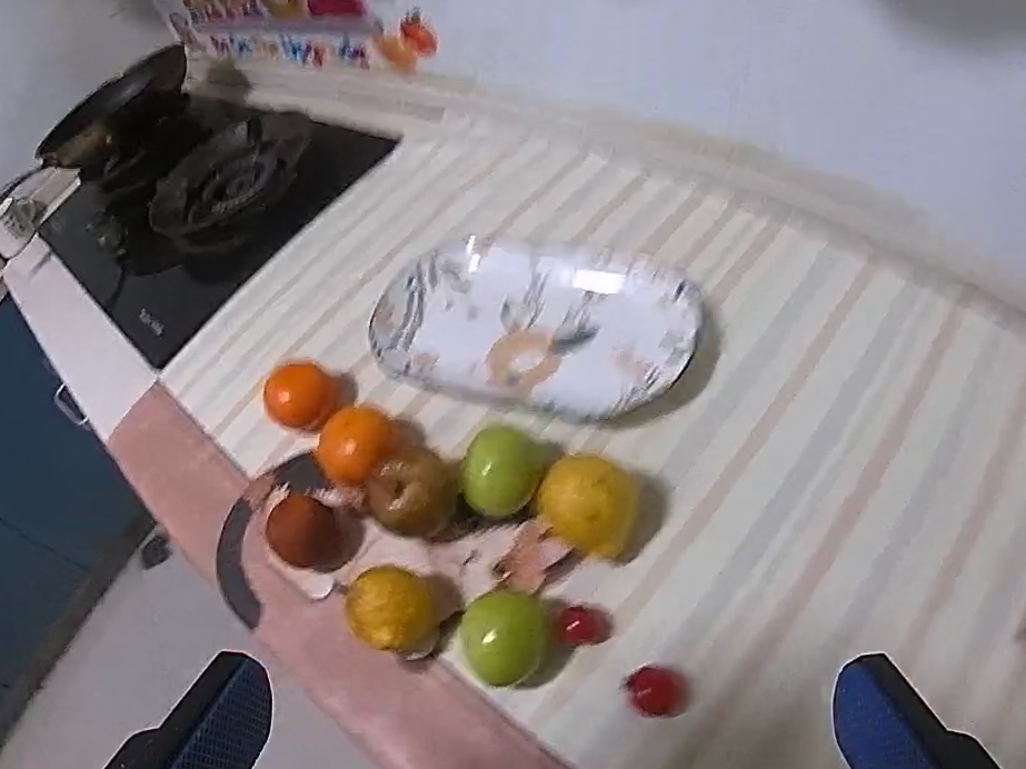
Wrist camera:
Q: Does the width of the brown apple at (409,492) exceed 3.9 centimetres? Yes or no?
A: Yes.
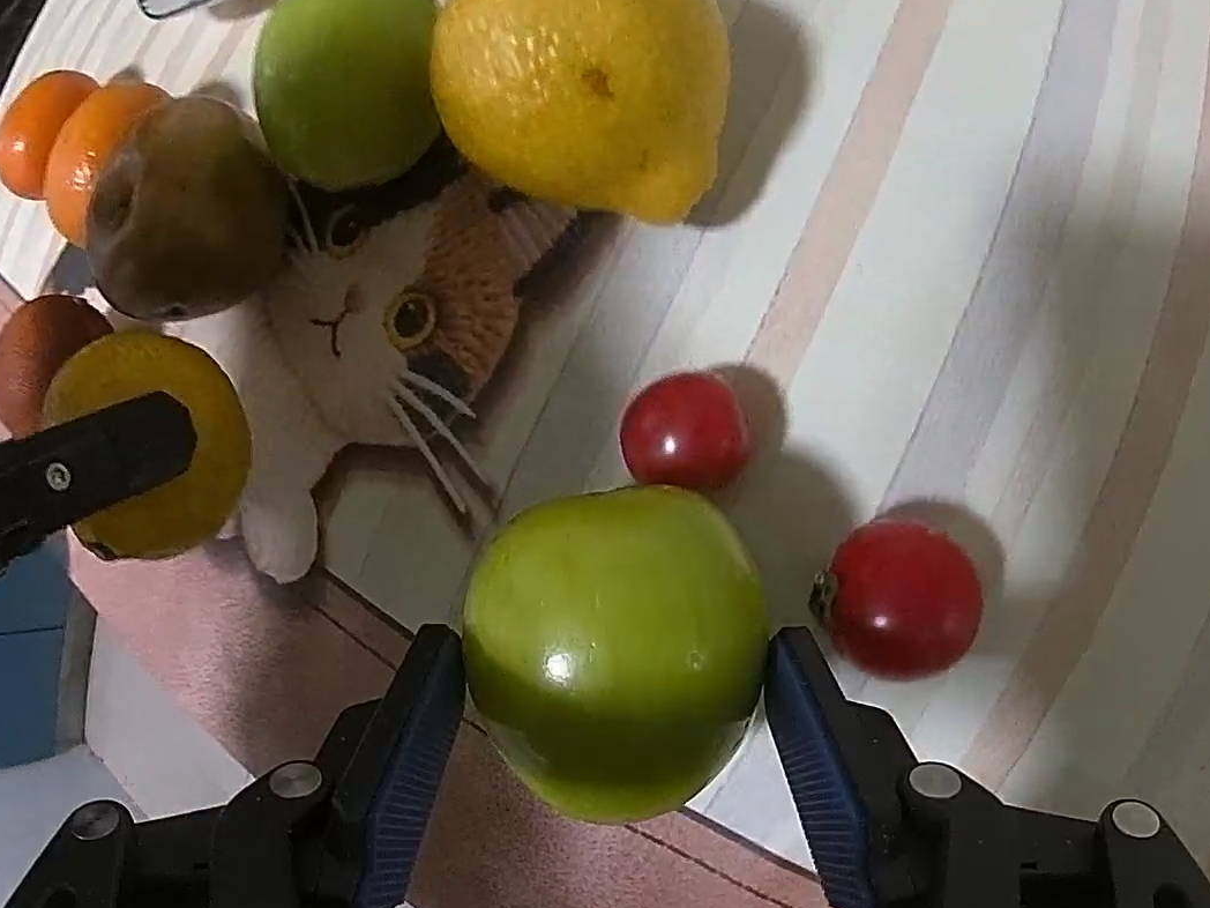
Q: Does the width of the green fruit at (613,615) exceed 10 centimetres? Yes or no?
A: No.
